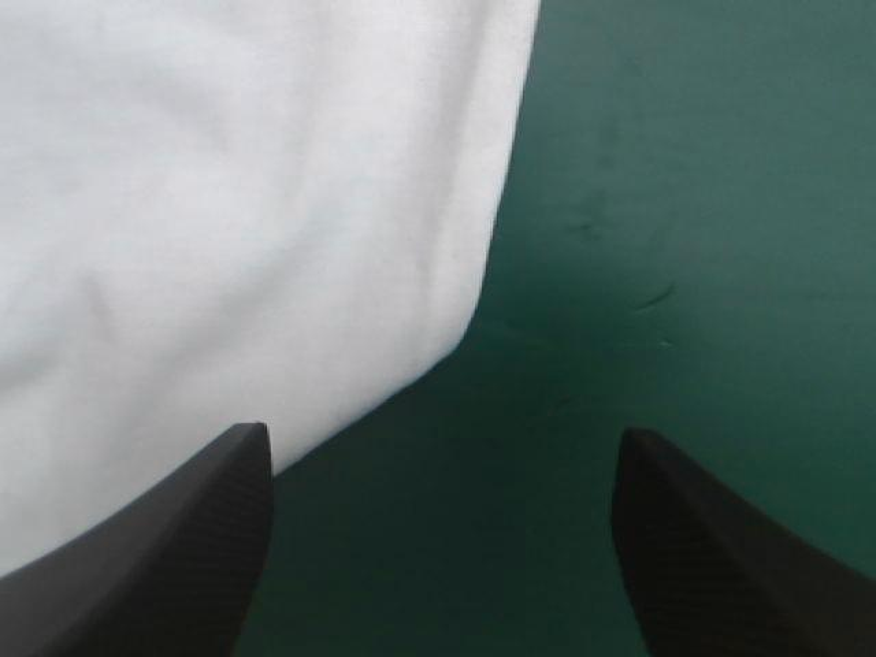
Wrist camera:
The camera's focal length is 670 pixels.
Work out how the tool tip must move in its own frame to touch the fabric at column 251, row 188. Reply in plain English.
Reaching the fabric means the fingers travel 4.1 centimeters left, 4.4 centimeters up and 3.9 centimeters forward.
